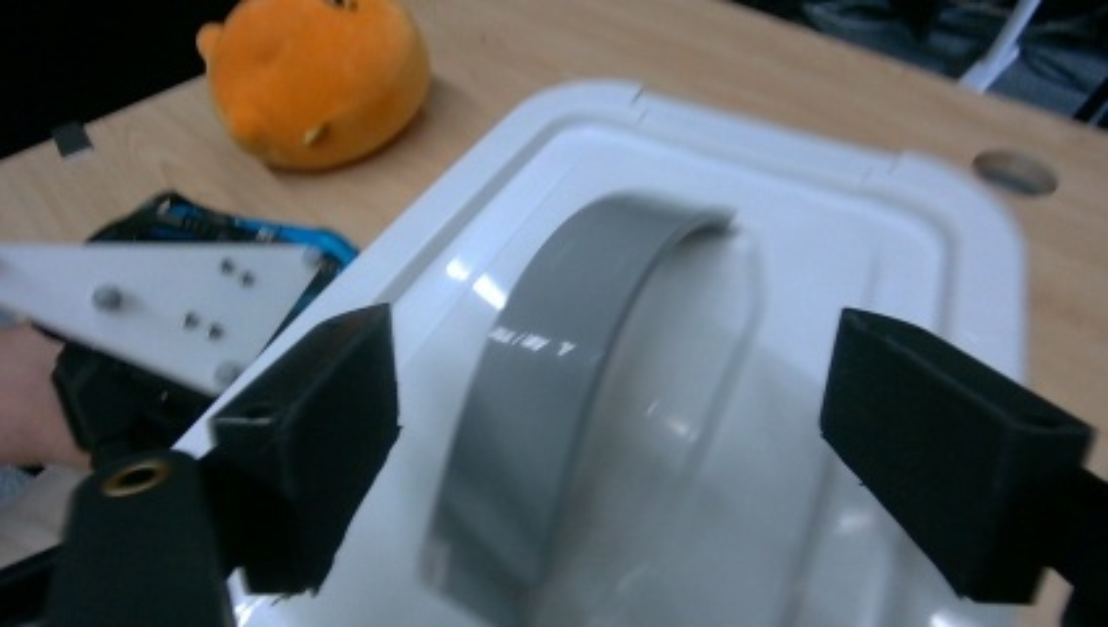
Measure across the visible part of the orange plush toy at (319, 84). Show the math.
Actual span ≈ 13.9 cm
Opposite edges: (210, 84), (427, 84)
Apparent span = 427 - 210 = 217 px
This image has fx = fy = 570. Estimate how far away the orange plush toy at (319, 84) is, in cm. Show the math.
Depth = focal length · actual span / apparent span = 570 · 13.9 / 217 = 36.5 cm
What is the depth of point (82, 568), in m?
0.049
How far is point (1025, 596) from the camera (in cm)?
6.9
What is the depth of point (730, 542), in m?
0.130
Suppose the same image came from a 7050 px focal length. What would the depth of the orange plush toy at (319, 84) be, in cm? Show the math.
Depth = focal length · actual span / apparent span = 7050 · 13.9 / 217 = 451.6 cm
